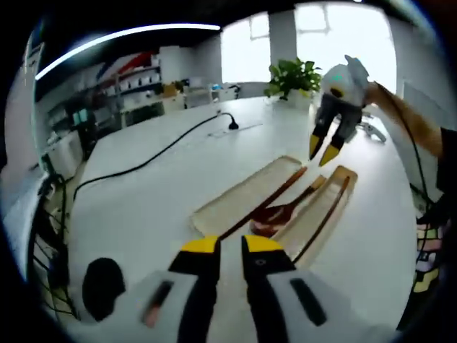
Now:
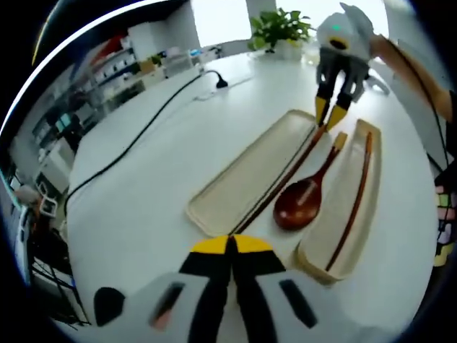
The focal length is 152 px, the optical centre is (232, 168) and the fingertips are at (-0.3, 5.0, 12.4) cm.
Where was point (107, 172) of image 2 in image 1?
[118, 178]
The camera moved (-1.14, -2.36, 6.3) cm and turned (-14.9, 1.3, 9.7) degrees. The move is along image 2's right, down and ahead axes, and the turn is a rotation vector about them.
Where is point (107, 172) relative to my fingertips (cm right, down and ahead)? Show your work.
Same point in image 1: (118, 178)
Lens distortion: too large to triangulate
Estimated depth ~ 22.6 cm
Right of the camera ~ -24.9 cm
Down from the camera ~ 0.8 cm
From the fingertips = (right, down, depth) - fingertips = (-24.9, 0.8, 22.6) - (-0.3, 5.0, 12.4) = (-24.6, -4.2, 10.2) cm
Would the fingertips close on that exact spot? no
